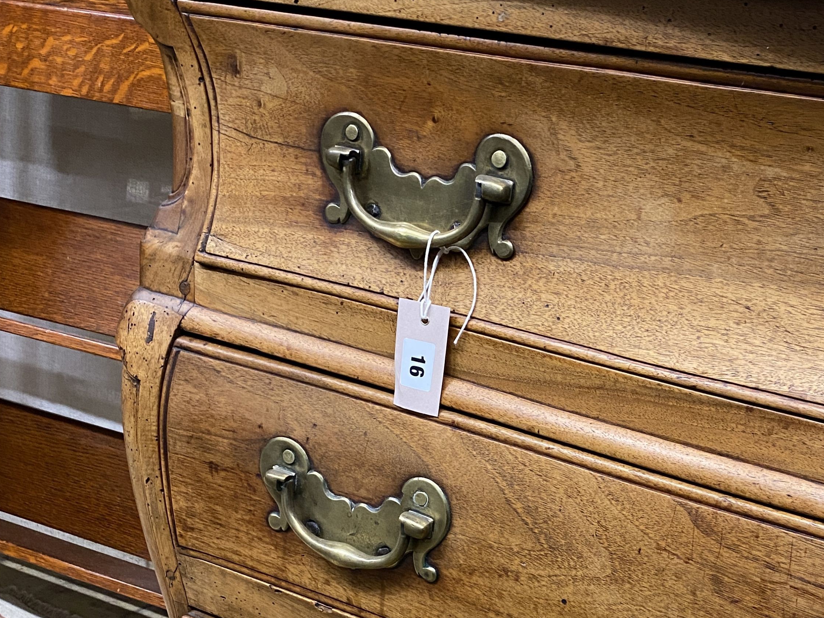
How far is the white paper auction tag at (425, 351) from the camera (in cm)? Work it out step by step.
Edges: (430, 304), (421, 414)
Physical size ≈ 8.2 cm
Size in the image = √((430 − 421)² + (414 − 304)²) = 110 px
Focal length ≈ 1100 px
Distance = focal length × physical size / size in the image = 1100 × 8.2 / 110 = 82.0 cm
